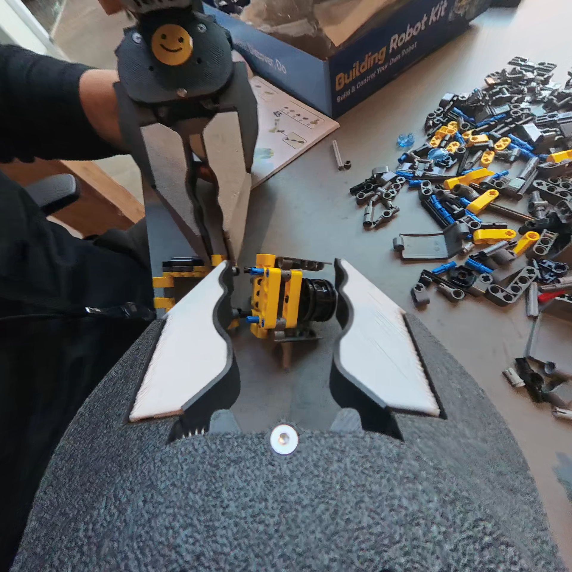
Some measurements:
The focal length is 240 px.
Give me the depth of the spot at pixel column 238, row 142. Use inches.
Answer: 6.4 inches.
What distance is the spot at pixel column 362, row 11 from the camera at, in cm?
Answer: 22.6 centimetres.
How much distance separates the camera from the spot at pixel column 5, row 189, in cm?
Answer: 21.5 centimetres.
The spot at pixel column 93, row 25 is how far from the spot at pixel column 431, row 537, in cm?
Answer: 500.6 centimetres.
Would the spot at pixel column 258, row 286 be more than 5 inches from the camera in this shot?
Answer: Yes.
